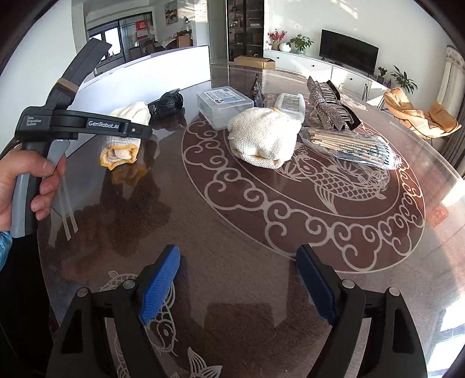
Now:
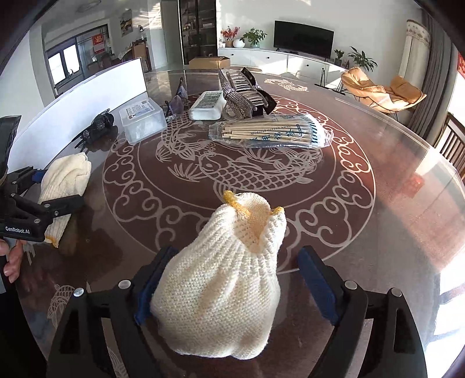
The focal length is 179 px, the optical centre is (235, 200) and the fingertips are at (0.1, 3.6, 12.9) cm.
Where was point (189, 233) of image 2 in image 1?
[300, 229]
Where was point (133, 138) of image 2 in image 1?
[217, 123]
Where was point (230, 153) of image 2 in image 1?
[321, 159]
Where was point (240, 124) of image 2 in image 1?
[328, 134]
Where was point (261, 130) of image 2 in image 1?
[347, 144]
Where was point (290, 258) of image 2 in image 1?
[376, 261]
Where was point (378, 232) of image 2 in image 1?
[426, 249]
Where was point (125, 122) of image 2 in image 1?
[211, 105]
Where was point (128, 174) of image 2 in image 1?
[218, 160]
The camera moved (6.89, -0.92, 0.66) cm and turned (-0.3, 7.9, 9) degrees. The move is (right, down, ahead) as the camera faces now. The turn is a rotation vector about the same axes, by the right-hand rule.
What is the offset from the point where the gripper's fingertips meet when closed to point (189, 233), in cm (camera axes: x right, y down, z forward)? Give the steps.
In image 1: (300, 229)
Lens distortion: small
With the camera's turn undone = (300, 229) rotated by (0.3, -7.9, -9) degrees = (277, 219)
Shift in x = 277 - 189 = 88 px
Pixels from centre = 277 - 235 = 42 px
Depth = (focal length · move right - pixels from centre · move ahead) / shift = (179 · 6.89 - 42 · 0.66) / 88 = (1233.31 - 27.72) / 88 = 1205.59 / 88 = 13.7 cm
Right of the camera = (x - centre x) · depth / focal length = (189 - 235) · 13.7 / 179 = -3.5 cm
Down from the camera = (y - centre y) · depth / focal length = (233 - 200) · 13.7 / 179 = 2.5 cm
Offset = (right, down, depth) - fingertips = (-3.5, 2.5, 13.7) - (0.1, 3.6, 12.9) = (-3.6, -1.1, 0.8) cm
Between the fingers? maybe
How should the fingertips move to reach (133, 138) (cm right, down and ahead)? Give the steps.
In image 1: (217, 123)
Lens distortion: too large to triangulate
Estimated depth ≈ 19.6 cm
Right of the camera ≈ -13.3 cm
Down from the camera ≈ -8.1 cm
Offset = (right, down, depth) - fingertips = (-13.3, -8.1, 19.6) - (0.1, 3.6, 12.9) = (-13.4, -11.7, 6.7) cm
Between the fingers? no
